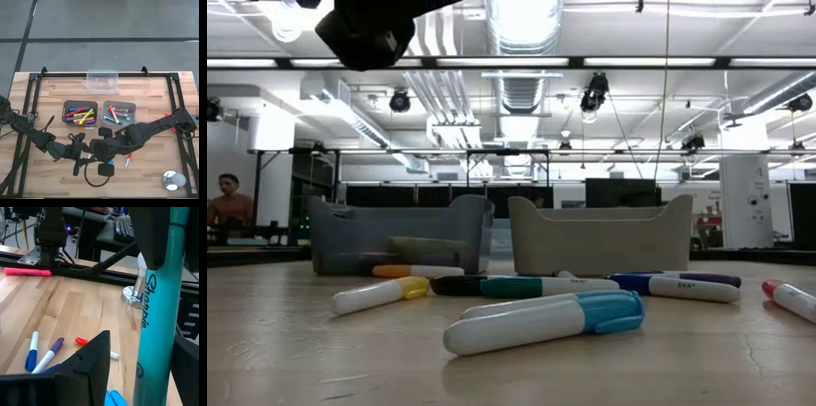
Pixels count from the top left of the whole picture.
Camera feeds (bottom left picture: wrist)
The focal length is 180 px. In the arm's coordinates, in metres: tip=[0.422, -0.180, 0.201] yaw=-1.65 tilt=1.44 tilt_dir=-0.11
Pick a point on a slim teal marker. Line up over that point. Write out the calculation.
Slim teal marker: pixel (158, 301)
Spot straight below the gripper: (140, 339)
Error right in the picture ≈ -0.003 m
Error up in the picture ≈ -0.012 m (as if seen from straight overhead; perspective puts the point's pixel above the landing spot)
Picture right, in the arm's axes = (cos(yaw), sin(yaw)) = (cos(-1.65), sin(-1.65)) = (-0.079, -0.997)
Picture up, in the arm's axes = (-sin(yaw), cos(yaw)) = (0.997, -0.079)
Move = error right * picture right + error up * picture up = -0.003 * (-0.079, -0.997) + (-0.012) * (0.997, -0.079) = (-0.012, 0.004) m
New position = tip + move = (0.422, -0.180) + (-0.012, 0.004) = (0.410, -0.176) m
Distance to move = sqrt((-0.012)^2 + 0.004^2) = 0.013 m
Lined up already (within 0.02 m)? 0.013 < 0.02, so yes
